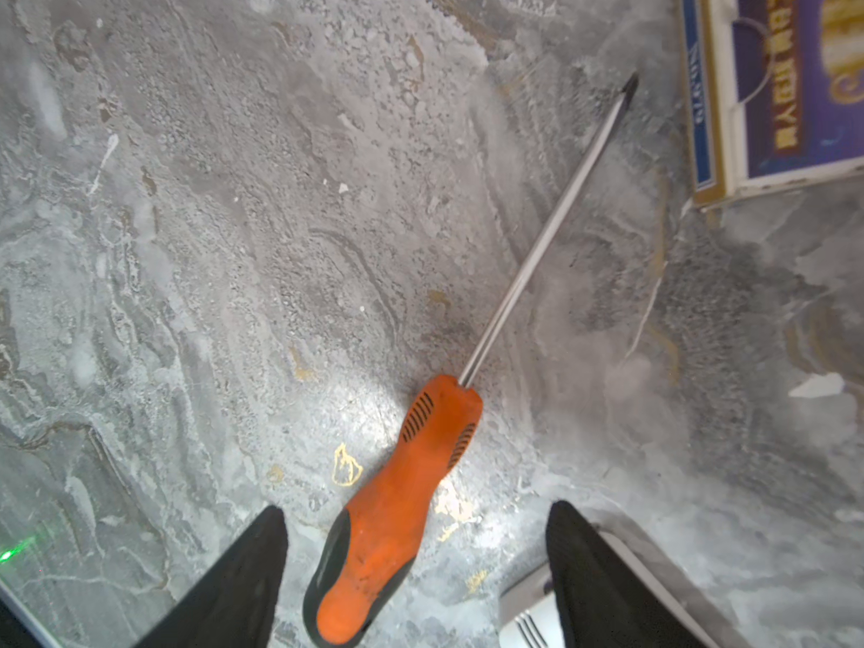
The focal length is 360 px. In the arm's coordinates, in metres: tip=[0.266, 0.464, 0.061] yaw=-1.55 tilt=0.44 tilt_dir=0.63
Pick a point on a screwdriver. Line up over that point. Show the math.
Screwdriver: pixel (406, 477)
Spot straight below the gripper: (427, 478)
Error right in the image ≈ -0.007 m
Error up in the image ≈ 0.000 m
Image right, in the arm's axes = (cos(yaw), sin(yaw)) = (cos(-1.55), sin(-1.55)) = (0.021, -1.000)
Image up, in the arm's axes = (-sin(yaw), cos(yaw)) = (1.000, 0.021)
Move = error right × image right + error up × image up = -0.007 × (0.021, -1.000) + 0.000 × (1.000, 0.021) = (0.000, 0.007) m
Goal = tip + move = (0.266, 0.464) + (0.000, 0.007) = (0.266, 0.471) m
Length of the move = √(0.000² + 0.007²) = 0.007 m
Lined up before moving (within 0.02 m)? 0.007 < 0.02, so yes
